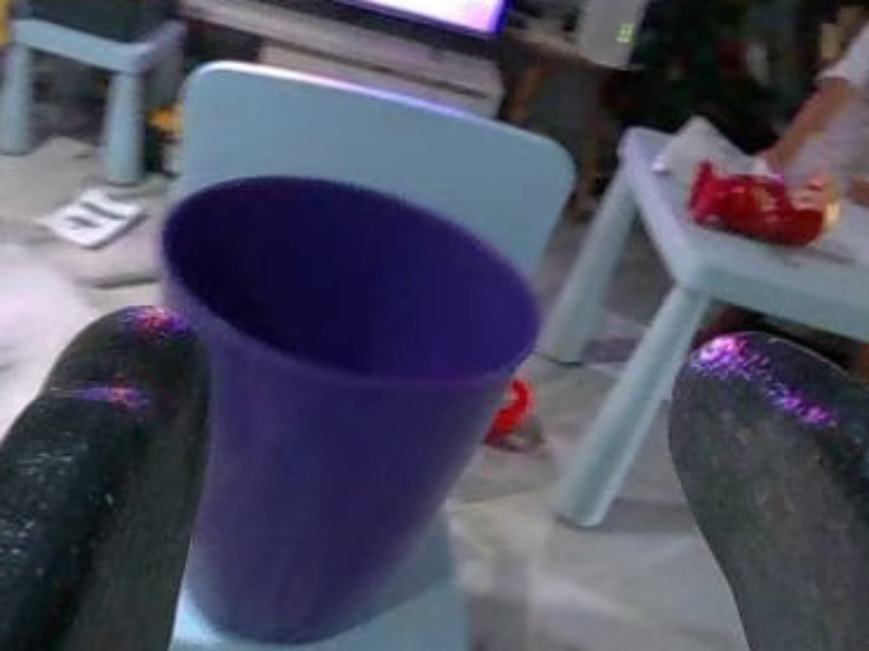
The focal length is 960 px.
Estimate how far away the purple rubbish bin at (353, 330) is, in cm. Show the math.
Physical size ≈ 33.2 cm
Endpoints: (341, 183), (375, 595)
Size in the image = sqrt((375 - 341)^2 + (595 - 183)^2) = 413 px
Depth = focal length * physical size / size in the image = 960 * 33.2 / 413 = 77.2 cm
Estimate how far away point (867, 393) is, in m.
0.083
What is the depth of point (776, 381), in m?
0.088
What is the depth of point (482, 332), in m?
0.780
